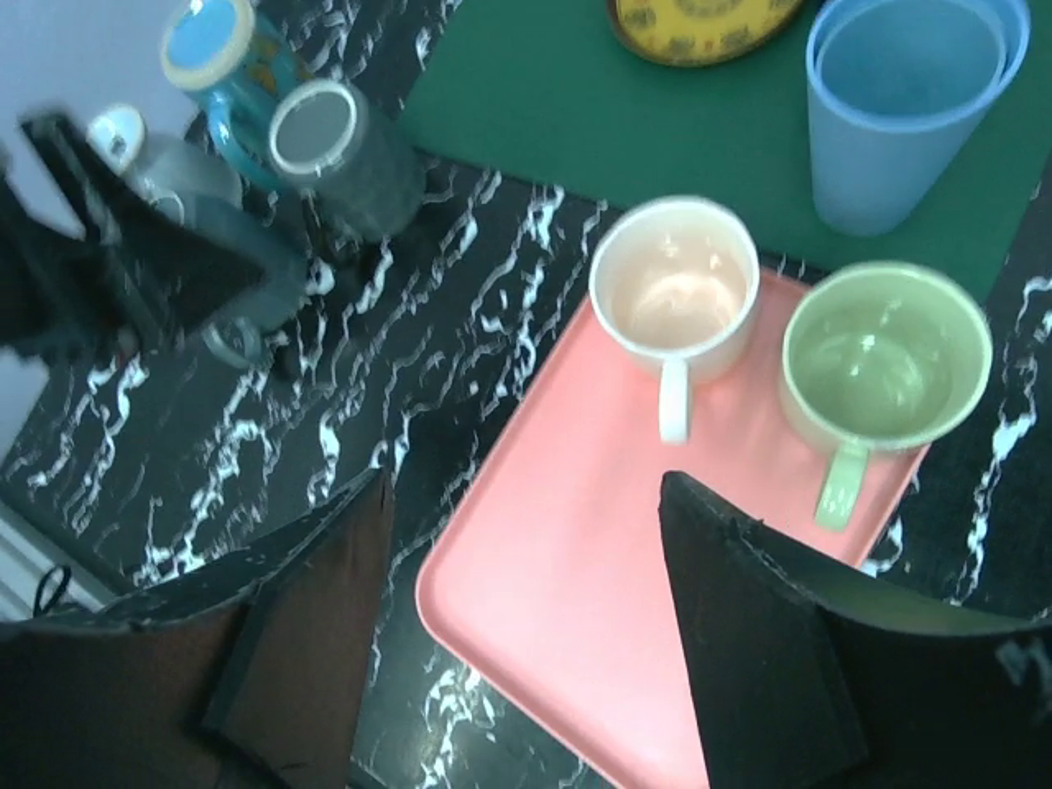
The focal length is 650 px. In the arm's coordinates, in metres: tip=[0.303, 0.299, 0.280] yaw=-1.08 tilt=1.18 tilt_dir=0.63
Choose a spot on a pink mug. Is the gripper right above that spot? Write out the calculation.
Pink mug: pixel (674, 296)
Where the gripper would land: (673, 551)
Offset right in the picture ≈ 0.014 m
Offset up in the picture ≈ 0.162 m
Picture right, in the arm's axes = (cos(yaw), sin(yaw)) = (cos(-1.08), sin(-1.08)) = (0.471, -0.882)
Picture up, in the arm's axes = (-sin(yaw), cos(yaw)) = (0.882, 0.471)
Move = offset right × picture right + offset up × picture up = 0.014 × (0.471, -0.882) + 0.162 × (0.882, 0.471) = (0.149, 0.064) m
Target = tip + move = (0.303, 0.299) + (0.149, 0.064) = (0.452, 0.363) m
Distance to move = √(0.149² + 0.064²) = 0.162 m
Lined up (within 0.02 m)? 0.162 ≥ 0.02, so no
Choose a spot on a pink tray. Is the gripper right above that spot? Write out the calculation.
Pink tray: pixel (559, 609)
Where the gripper would land: (673, 551)
Offset right in the picture ≈ -0.072 m
Offset up in the picture ≈ -0.033 m
Picture right, in the arm's axes = (cos(yaw), sin(yaw)) = (cos(-1.08), sin(-1.08)) = (0.471, -0.882)
Picture up, in the arm's axes = (-sin(yaw), cos(yaw)) = (0.882, 0.471)
Move = offset right × picture right + offset up × picture up = -0.072 × (0.471, -0.882) + (-0.033) × (0.882, 0.471) = (-0.063, 0.048) m
Target = tip + move = (0.303, 0.299) + (-0.063, 0.048) = (0.240, 0.347) m
Distance to move = √((-0.063)² + 0.048²) = 0.079 m
Lined up (within 0.02 m)? 0.079 ≥ 0.02, so no
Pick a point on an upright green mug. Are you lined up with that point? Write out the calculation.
Upright green mug: pixel (885, 354)
Where the gripper would land: (673, 551)
Offset right in the picture ≈ 0.129 m
Offset up in the picture ≈ 0.104 m
Picture right, in the arm's axes = (cos(yaw), sin(yaw)) = (cos(-1.08), sin(-1.08)) = (0.471, -0.882)
Picture up, in the arm's axes = (-sin(yaw), cos(yaw)) = (0.882, 0.471)
Move = offset right × picture right + offset up × picture up = 0.129 × (0.471, -0.882) + 0.104 × (0.882, 0.471) = (0.152, -0.065) m
Target = tip + move = (0.303, 0.299) + (0.152, -0.065) = (0.455, 0.234) m
Distance to move = √(0.152² + (-0.065)²) = 0.165 m
Lined up (within 0.02 m)? 0.165 ≥ 0.02, so no
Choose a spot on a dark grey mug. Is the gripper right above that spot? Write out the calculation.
Dark grey mug: pixel (337, 148)
Where the gripper would land: (673, 551)
Offset right in the picture ≈ -0.190 m
Offset up in the picture ≈ 0.264 m
Picture right, in the arm's axes = (cos(yaw), sin(yaw)) = (cos(-1.08), sin(-1.08)) = (0.471, -0.882)
Picture up, in the arm's axes = (-sin(yaw), cos(yaw)) = (0.882, 0.471)
Move = offset right × picture right + offset up × picture up = -0.190 × (0.471, -0.882) + 0.264 × (0.882, 0.471) = (0.143, 0.292) m
Target = tip + move = (0.303, 0.299) + (0.143, 0.292) = (0.446, 0.591) m
Distance to move = √(0.143² + 0.292²) = 0.325 m
Lined up (within 0.02 m)? 0.325 ≥ 0.02, so no
